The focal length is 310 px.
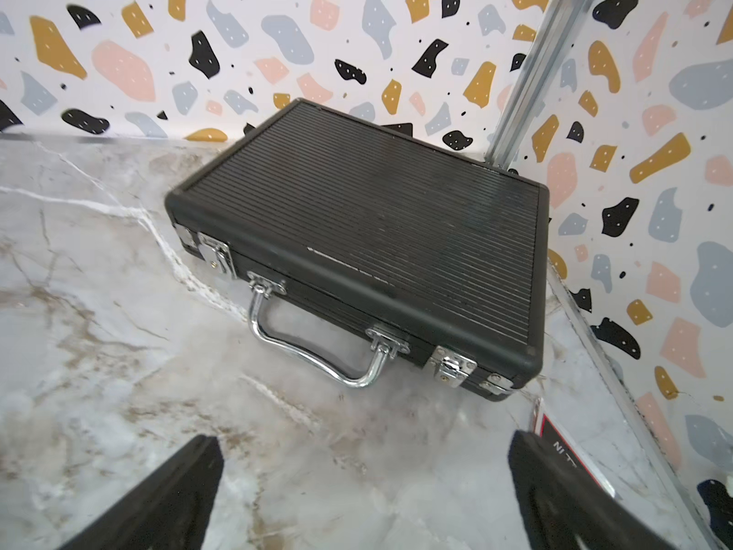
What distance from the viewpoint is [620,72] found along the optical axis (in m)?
0.302

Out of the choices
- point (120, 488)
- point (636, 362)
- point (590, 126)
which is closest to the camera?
point (120, 488)

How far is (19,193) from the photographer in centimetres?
30.2

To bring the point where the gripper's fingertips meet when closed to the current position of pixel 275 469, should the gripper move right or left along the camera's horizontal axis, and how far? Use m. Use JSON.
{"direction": "left", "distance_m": 0.058}

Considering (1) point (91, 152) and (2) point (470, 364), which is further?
(1) point (91, 152)

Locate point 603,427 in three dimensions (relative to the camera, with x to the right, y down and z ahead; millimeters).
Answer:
(181, 108, 235)

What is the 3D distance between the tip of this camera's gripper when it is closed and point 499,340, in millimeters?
129

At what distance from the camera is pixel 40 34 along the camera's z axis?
0.319 m

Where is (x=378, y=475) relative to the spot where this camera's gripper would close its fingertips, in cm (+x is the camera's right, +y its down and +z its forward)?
(0.7, 7.0, 10.5)

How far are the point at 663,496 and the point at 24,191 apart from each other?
592mm

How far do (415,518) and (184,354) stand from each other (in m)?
0.190

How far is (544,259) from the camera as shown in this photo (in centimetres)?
24.2

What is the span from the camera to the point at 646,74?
0.281 metres

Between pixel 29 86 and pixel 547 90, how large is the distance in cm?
61.6

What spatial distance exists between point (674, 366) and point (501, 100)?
13.69 inches

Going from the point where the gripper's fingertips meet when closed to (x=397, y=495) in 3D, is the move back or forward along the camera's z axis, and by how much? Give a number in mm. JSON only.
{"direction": "forward", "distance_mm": 100}

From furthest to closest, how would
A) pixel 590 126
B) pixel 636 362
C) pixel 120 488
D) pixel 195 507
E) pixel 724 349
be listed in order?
1. pixel 590 126
2. pixel 636 362
3. pixel 724 349
4. pixel 120 488
5. pixel 195 507

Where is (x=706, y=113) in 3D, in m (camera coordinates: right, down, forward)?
(0.267, -0.118, 0.241)

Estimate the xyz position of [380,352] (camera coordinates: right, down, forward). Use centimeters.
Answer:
(1.0, 5.1, 21.9)

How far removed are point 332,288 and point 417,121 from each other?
0.322 m

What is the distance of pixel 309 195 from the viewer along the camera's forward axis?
0.252 metres

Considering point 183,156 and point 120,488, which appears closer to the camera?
point 120,488

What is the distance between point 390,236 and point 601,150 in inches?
10.38

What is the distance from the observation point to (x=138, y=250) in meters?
0.280

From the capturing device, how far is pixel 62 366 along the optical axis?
0.707ft

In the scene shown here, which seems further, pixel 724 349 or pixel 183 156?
pixel 183 156

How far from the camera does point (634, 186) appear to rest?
29.4 centimetres
